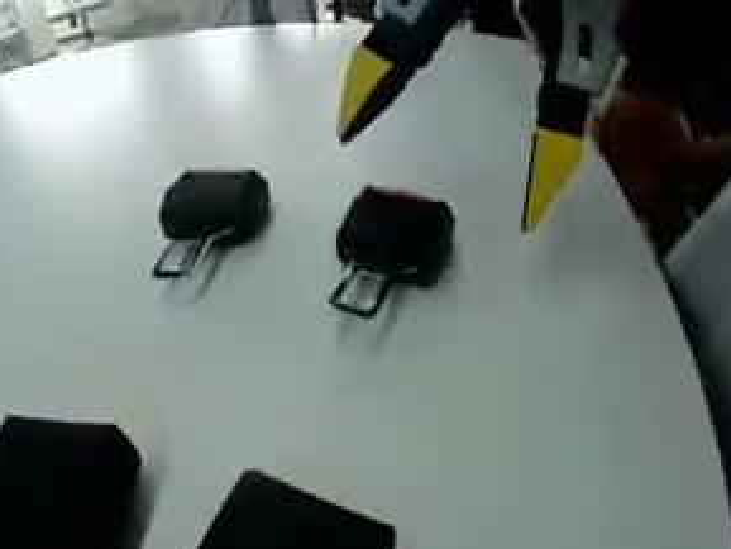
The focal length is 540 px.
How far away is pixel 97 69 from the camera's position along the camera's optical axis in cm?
58.0

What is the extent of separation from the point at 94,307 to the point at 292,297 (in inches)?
3.90

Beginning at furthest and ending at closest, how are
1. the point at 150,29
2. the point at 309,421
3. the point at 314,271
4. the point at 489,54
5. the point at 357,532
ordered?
the point at 150,29
the point at 489,54
the point at 314,271
the point at 309,421
the point at 357,532

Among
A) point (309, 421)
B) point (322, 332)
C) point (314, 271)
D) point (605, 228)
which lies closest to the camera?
point (309, 421)

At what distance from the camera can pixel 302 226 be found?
0.966ft

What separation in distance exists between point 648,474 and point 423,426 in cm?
10.0

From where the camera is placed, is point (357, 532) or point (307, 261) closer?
point (357, 532)

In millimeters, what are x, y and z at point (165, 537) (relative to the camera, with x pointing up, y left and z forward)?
(-88, 66, 155)

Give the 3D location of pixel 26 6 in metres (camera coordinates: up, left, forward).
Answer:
(2.165, 2.174, 3.010)

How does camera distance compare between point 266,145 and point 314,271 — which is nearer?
point 314,271

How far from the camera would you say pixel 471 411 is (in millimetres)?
206

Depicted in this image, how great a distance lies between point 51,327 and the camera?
231mm

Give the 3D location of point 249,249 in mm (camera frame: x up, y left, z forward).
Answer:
(14, 60, 278)

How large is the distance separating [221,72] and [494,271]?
375 mm

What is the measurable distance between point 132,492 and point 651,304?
0.272 m

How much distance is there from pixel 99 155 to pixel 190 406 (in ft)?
0.870

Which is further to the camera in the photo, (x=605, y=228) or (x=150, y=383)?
(x=605, y=228)

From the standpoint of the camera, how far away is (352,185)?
12.95 inches

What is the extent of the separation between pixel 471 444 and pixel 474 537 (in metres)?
0.038

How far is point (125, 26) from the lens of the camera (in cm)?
315.6

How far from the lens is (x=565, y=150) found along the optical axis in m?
0.223

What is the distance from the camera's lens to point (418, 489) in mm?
179

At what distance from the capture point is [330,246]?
28.1 centimetres
